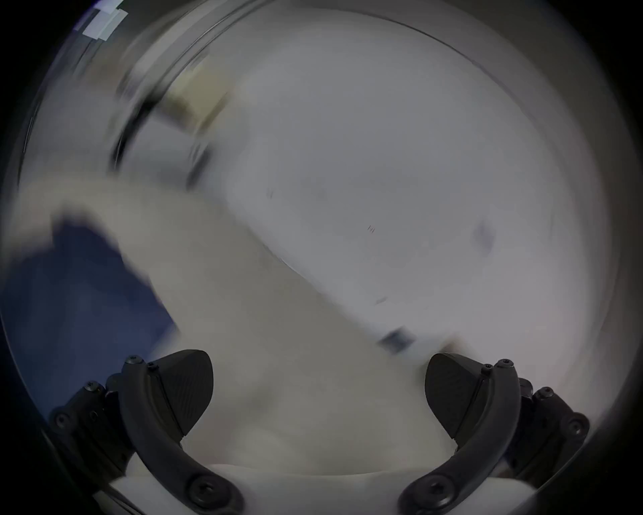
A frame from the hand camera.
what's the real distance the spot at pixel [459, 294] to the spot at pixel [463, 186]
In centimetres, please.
74.0
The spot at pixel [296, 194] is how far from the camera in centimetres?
110.6
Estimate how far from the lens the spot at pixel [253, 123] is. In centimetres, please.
107.4
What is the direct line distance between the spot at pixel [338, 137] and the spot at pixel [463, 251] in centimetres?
110.4
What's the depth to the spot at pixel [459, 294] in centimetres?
109.3
